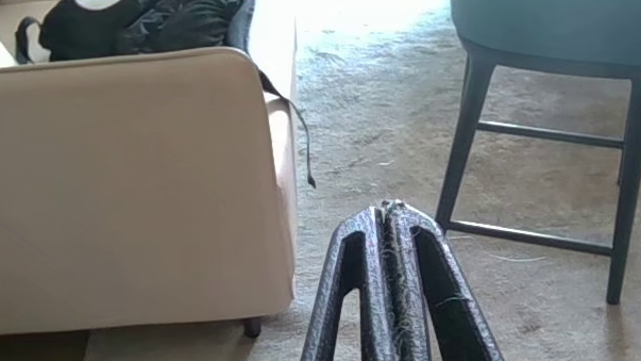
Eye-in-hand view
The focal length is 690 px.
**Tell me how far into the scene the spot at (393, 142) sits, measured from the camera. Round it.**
Roughly 6 ft from the viewpoint.

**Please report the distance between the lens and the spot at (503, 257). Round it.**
I'd say 5 ft.

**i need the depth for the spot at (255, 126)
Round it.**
3 ft or so.

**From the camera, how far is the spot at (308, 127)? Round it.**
6 ft.

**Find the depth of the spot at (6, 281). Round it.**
Roughly 4 ft from the viewpoint.

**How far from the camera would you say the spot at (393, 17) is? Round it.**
The spot at (393, 17) sits about 7 ft away.

